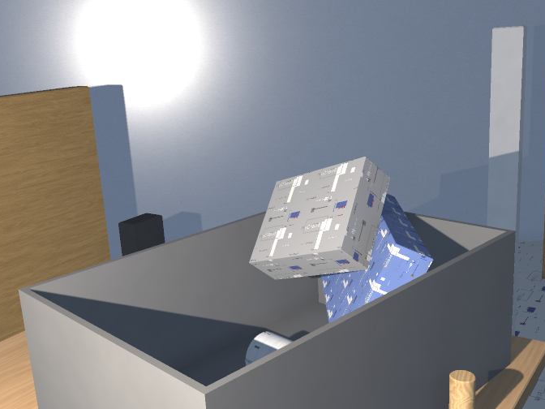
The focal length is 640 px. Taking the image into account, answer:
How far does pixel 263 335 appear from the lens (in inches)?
39.49

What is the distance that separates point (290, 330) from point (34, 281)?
4.059 feet

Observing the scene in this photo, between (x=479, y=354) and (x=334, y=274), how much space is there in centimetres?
26.9

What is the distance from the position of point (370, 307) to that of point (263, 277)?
453 mm

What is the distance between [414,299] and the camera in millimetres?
806

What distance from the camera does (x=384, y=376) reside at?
2.563ft

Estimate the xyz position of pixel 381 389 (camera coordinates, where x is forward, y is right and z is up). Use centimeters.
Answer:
(78.2, 13.1, -22.2)

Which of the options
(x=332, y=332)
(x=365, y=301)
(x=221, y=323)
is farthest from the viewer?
(x=221, y=323)

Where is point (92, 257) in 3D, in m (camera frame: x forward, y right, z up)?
(2.300, -0.652, -0.192)

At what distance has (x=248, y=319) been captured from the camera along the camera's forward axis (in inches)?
45.82

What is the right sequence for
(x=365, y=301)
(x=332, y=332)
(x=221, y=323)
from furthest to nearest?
1. (x=221, y=323)
2. (x=365, y=301)
3. (x=332, y=332)

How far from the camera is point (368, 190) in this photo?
0.97 metres

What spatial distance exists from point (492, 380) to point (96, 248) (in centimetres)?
164.5

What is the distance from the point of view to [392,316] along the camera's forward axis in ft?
2.54

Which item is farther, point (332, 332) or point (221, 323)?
point (221, 323)

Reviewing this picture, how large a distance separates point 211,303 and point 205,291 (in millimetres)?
27

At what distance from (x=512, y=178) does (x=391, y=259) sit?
5.199 feet

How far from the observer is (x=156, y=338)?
3.348 ft

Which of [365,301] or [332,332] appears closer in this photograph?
[332,332]

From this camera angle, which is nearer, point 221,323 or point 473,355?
point 473,355

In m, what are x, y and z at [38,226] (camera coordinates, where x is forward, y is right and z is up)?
(2.097, -0.774, -0.071)

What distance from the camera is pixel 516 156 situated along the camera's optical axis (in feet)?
7.45

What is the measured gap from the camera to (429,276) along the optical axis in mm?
823
